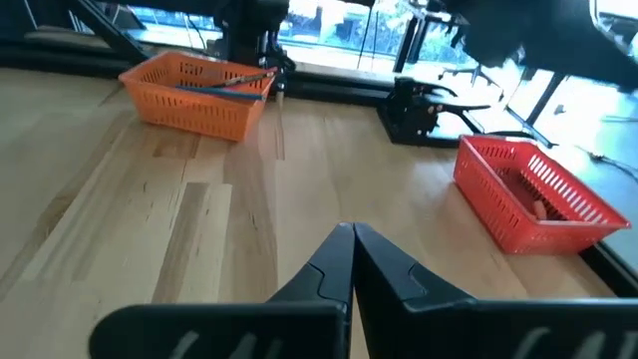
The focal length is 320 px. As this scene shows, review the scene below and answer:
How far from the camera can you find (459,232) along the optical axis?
335 millimetres

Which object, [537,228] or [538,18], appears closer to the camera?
[538,18]

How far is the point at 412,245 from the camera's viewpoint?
0.309 meters

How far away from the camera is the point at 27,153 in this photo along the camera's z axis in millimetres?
314

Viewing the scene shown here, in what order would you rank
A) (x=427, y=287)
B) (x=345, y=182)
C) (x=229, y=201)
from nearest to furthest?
(x=427, y=287) < (x=229, y=201) < (x=345, y=182)

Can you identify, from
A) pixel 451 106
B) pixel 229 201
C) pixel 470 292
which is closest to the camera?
pixel 470 292

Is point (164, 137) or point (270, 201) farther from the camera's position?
point (164, 137)

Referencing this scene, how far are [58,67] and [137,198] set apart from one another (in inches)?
11.93

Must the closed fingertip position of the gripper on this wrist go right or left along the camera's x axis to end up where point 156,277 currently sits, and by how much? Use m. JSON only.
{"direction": "left", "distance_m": 0.135}

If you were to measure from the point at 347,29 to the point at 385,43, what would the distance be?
39.8 cm

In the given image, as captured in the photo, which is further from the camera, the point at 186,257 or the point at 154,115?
the point at 154,115

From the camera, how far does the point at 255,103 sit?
37.1 cm

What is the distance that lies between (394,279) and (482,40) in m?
0.234

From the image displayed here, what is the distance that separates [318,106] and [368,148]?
125 mm

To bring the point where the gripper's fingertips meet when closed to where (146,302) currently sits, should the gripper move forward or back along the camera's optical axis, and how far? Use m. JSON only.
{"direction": "forward", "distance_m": 0.112}

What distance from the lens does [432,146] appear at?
0.471m

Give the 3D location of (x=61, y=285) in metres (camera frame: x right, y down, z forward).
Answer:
(-0.180, 0.073, 0.219)

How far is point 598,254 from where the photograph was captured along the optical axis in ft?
1.064

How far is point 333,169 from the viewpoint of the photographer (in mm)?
384

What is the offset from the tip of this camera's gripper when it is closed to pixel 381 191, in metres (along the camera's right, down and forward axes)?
(0.053, -0.004, 0.258)

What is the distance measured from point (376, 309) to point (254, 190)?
269 millimetres

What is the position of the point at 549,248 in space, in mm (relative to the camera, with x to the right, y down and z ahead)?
(225, 69, 321)

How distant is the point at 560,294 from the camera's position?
11.53 inches

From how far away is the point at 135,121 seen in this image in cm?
38.8

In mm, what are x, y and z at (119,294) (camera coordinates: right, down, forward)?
(-142, 79, 221)

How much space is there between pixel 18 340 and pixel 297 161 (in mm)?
271

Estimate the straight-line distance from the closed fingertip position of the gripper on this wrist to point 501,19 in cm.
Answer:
20.8
